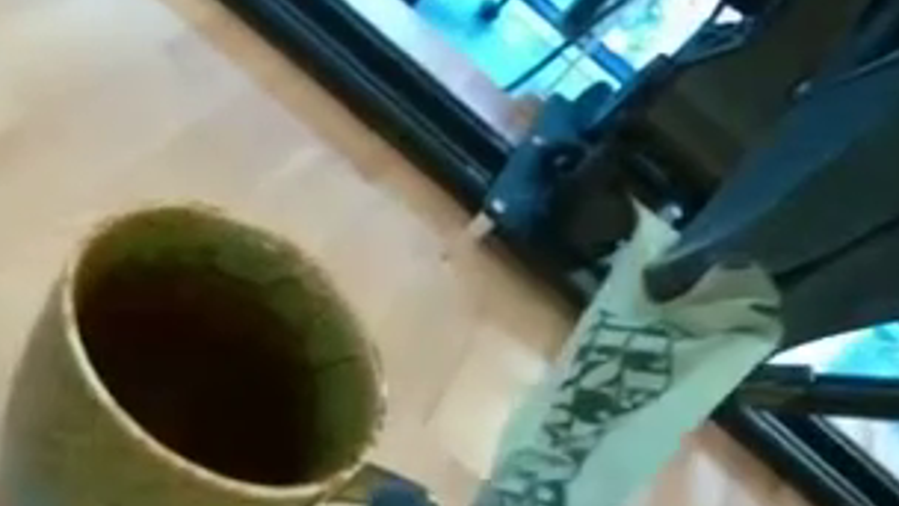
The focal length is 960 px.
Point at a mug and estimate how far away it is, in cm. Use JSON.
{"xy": [193, 403], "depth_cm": 34.3}
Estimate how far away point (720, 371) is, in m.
0.10
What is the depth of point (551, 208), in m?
0.60
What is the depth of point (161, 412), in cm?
34.8
